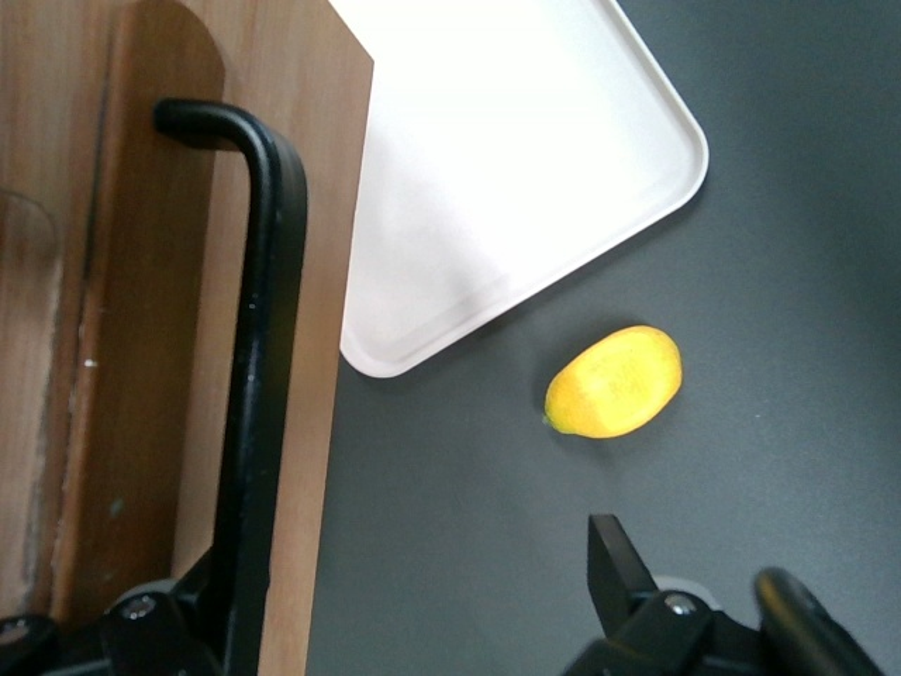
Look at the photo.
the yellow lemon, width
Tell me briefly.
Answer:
The yellow lemon has a width of 5.1 cm.
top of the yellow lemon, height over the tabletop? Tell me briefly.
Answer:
The top of the yellow lemon is 4.2 cm above the tabletop.
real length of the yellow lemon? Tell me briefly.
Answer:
In real life, the yellow lemon is about 8.2 cm long.
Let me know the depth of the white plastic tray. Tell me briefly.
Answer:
The camera sees the white plastic tray at a depth of 35.7 cm.
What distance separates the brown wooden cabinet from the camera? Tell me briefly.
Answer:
The distance from the camera to the brown wooden cabinet is 10.5 cm.
